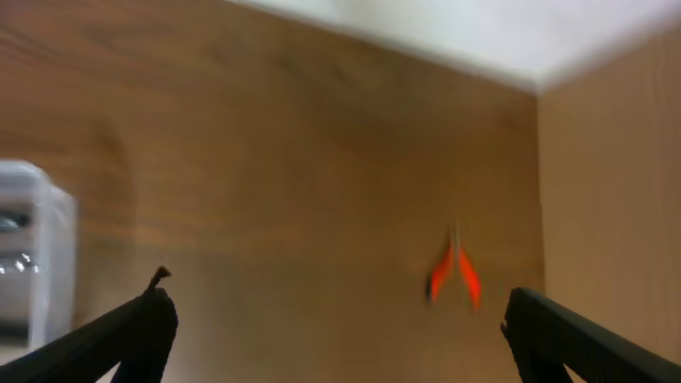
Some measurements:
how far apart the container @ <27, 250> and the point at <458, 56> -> 0.637 meters.
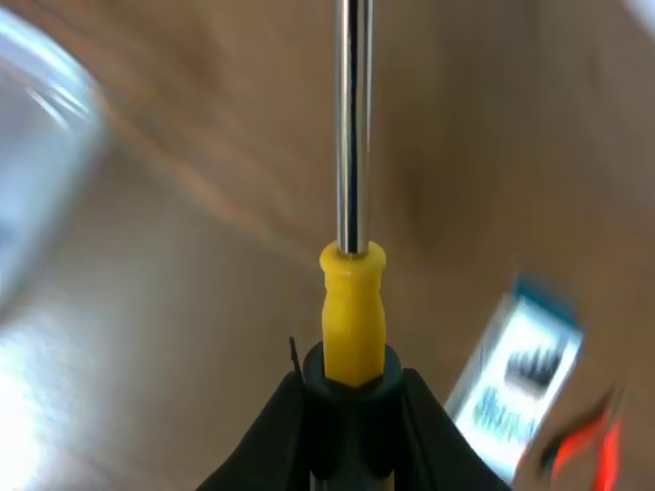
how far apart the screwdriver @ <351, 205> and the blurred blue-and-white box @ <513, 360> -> 0.318 meters.
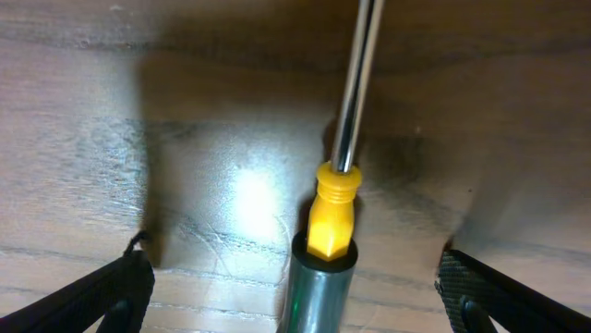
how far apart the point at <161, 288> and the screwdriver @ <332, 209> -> 0.075 meters.
